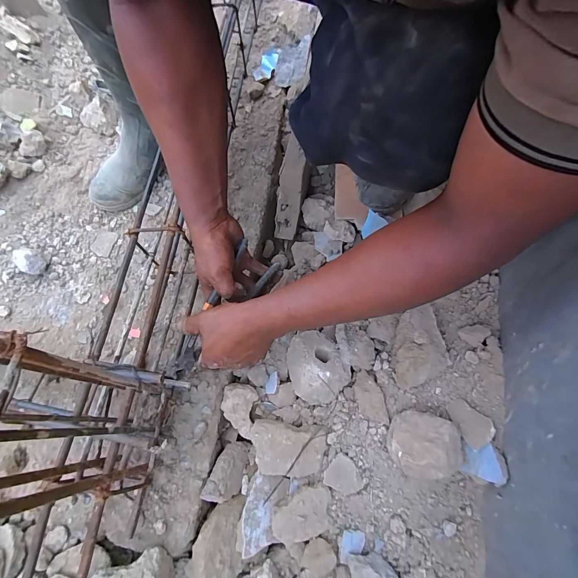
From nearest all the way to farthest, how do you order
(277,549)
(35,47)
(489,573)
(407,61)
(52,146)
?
(407,61), (489,573), (277,549), (52,146), (35,47)

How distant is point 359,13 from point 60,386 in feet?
1.994

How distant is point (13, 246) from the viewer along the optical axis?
60.0 centimetres

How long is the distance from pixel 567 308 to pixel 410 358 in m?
0.168

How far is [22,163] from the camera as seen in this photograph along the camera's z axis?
636 mm

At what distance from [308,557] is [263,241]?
0.508m

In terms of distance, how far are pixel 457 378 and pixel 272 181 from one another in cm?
50.1

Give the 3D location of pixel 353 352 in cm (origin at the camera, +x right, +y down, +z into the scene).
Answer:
(9.1, 9.0, 46.1)

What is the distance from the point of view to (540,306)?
1.174 ft

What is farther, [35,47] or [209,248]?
[35,47]

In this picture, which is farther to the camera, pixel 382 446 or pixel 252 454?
pixel 252 454

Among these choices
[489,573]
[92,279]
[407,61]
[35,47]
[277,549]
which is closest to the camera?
[407,61]

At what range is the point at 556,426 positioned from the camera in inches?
11.93

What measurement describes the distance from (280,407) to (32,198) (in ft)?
2.048

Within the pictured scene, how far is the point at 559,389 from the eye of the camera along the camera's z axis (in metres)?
0.307

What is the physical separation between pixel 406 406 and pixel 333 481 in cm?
14.5

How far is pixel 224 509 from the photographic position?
0.455 meters

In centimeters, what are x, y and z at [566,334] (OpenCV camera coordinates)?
(26.3, 4.3, 30.8)

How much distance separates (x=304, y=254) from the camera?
61.5 centimetres

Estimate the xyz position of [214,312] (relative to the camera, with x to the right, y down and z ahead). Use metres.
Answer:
(-0.092, 0.030, 0.403)

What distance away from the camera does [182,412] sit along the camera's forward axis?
48.2cm

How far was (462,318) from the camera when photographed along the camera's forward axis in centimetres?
45.1

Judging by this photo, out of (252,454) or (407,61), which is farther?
(252,454)
